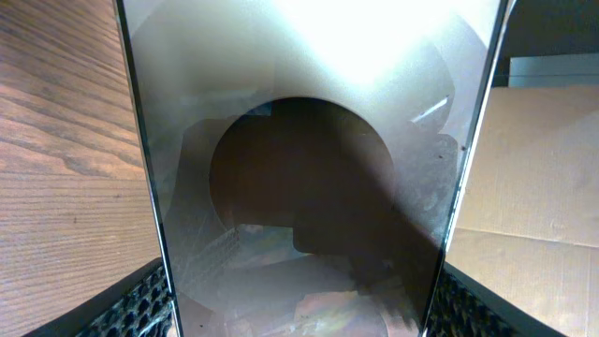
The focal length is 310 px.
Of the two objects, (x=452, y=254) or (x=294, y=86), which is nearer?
(x=294, y=86)

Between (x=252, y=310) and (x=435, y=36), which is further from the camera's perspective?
(x=252, y=310)

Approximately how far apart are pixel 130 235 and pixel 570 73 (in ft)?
3.374

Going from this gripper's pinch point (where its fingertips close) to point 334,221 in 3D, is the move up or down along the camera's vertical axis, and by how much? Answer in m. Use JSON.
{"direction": "up", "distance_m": 0.020}

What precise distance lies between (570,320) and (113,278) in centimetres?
97.2

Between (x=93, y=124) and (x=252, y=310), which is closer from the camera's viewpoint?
(x=252, y=310)

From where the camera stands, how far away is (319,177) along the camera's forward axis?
7.4cm

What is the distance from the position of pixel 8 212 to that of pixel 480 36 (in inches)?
10.75

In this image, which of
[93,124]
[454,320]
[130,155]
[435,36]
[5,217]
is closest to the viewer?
[435,36]

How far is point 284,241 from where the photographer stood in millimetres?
81

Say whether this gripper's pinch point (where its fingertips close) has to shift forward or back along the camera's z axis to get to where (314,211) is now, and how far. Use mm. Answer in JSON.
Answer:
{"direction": "back", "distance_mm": 18}

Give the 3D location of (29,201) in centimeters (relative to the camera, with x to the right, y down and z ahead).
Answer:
(-18.9, 2.3, 20.8)

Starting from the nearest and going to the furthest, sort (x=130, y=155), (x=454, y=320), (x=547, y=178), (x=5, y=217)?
(x=454, y=320) → (x=5, y=217) → (x=130, y=155) → (x=547, y=178)

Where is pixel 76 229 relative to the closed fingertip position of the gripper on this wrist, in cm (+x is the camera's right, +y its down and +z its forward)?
(-17.9, 1.5, 14.4)

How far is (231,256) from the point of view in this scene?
8.3cm

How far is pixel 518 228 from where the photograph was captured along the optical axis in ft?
2.590

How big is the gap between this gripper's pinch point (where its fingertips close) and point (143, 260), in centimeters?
26.7

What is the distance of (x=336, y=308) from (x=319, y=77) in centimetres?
6.6

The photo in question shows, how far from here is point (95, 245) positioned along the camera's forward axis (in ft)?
0.836

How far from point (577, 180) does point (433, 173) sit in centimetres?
94.3

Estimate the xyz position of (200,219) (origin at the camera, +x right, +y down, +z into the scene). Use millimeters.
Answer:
(-26, 13, 79)

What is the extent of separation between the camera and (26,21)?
0.198 metres

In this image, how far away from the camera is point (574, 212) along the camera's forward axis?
74.6 centimetres

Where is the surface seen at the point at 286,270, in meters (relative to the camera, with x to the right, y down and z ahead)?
(-0.004, 0.028, 0.084)

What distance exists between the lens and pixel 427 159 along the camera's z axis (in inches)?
2.82

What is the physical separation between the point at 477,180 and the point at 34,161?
3.038ft

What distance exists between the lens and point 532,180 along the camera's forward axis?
0.789 metres
